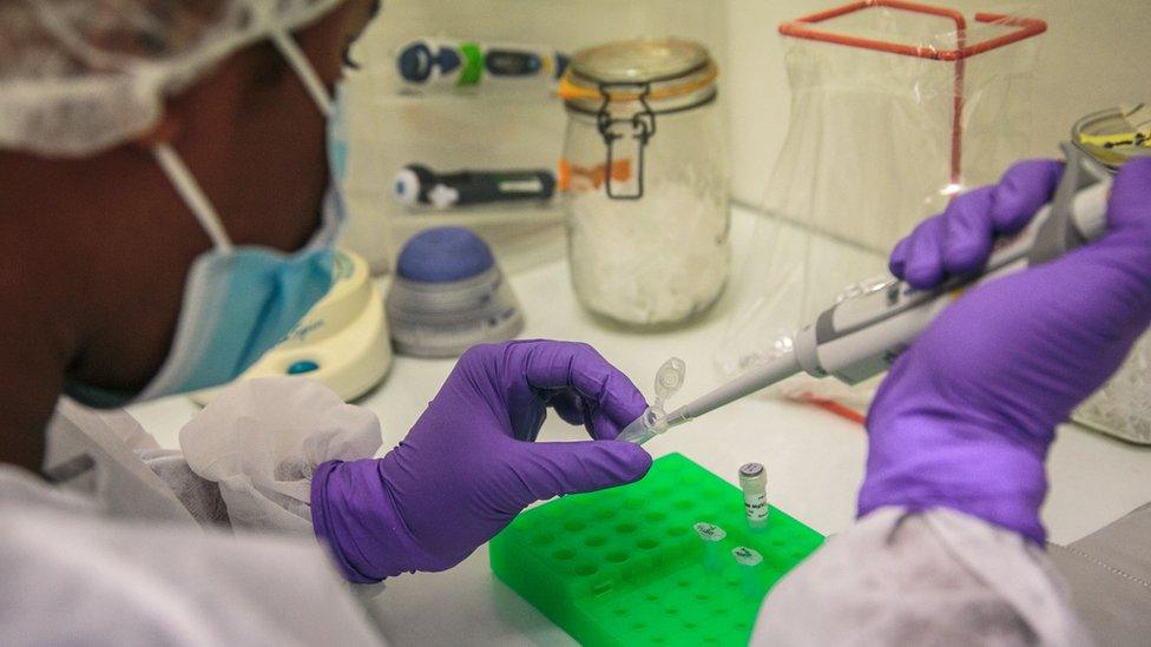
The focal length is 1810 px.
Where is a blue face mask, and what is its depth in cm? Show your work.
Location: (235, 283)
Edge pixels: (175, 393), (334, 106)
Size in pixels = sqrt((334 - 175)^2 + (393 - 106)^2) = 328 px
Physical size: about 14.3 cm
Depth = focal length * physical size / size in pixels = 1810 * 14.3 / 328 = 78.9 cm
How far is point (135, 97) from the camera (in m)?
0.699
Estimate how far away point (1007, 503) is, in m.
0.743
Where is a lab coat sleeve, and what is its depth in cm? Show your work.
Location: (922, 588)
Edge pixels: (771, 591), (1064, 586)
Size in pixels = sqrt((1064 - 771)^2 + (591 - 586)^2) = 293 px
Physical size: about 12.1 cm
Depth = focal length * physical size / size in pixels = 1810 * 12.1 / 293 = 74.7 cm
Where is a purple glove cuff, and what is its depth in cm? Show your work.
Location: (960, 475)
Edge pixels: (868, 461), (1045, 489)
Size in pixels = sqrt((1045 - 868)^2 + (489 - 461)^2) = 179 px
Physical size: about 7.5 cm
Depth = focal length * physical size / size in pixels = 1810 * 7.5 / 179 = 75.8 cm
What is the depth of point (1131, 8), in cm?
106.8
